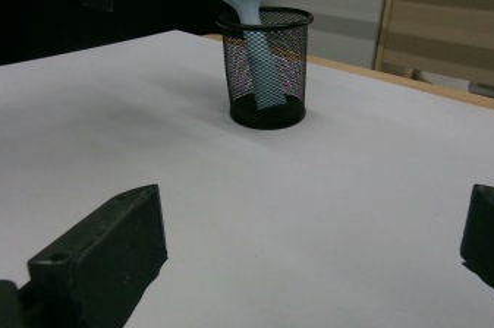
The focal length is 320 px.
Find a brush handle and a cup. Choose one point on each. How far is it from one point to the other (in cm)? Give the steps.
Brush handle: at (261, 72), depth ~ 28.9 cm
Cup: at (292, 59), depth ~ 29.2 cm
Gap across the image ~ 3.1 cm
Depth gap = 29.2 - 28.9 = 0.3 cm
Straight-line distance = sqrt(gap across the image**2 + depth gap**2) = sqrt(3.1**2 + 0.3**2) = 3.1 cm
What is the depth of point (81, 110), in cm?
35.1
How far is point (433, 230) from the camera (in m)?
0.213
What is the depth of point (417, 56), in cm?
137.7
